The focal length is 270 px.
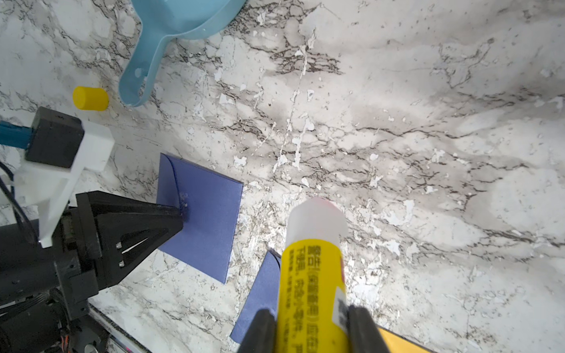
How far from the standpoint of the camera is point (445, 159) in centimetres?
19.8

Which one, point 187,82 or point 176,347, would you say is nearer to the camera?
point 187,82

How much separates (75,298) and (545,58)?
0.387m

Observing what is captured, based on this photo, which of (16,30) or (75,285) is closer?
(75,285)

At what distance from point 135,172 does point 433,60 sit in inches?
13.28

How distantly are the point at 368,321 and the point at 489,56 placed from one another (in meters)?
0.201

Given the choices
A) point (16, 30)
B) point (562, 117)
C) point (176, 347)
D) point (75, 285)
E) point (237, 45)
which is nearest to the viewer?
point (562, 117)

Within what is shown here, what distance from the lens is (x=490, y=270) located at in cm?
19.3

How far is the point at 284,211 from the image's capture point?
263 millimetres

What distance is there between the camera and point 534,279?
0.181 meters

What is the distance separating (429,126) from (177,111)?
254 mm

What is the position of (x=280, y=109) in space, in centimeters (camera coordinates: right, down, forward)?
(0.0, -5.8, 25.3)

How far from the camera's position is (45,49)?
1.278ft

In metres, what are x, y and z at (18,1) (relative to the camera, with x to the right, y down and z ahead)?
(-0.362, -0.226, 0.402)

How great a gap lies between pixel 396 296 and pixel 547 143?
0.508ft

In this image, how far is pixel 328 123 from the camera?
234 millimetres

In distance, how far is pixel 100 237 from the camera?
0.245 metres

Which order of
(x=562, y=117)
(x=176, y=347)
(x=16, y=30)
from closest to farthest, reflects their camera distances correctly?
(x=562, y=117)
(x=176, y=347)
(x=16, y=30)

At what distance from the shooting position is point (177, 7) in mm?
286

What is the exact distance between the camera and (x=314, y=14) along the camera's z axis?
0.750 feet

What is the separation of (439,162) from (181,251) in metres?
0.285

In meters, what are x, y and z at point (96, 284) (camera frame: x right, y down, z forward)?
(-0.152, 0.083, 0.237)

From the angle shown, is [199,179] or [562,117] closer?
[562,117]
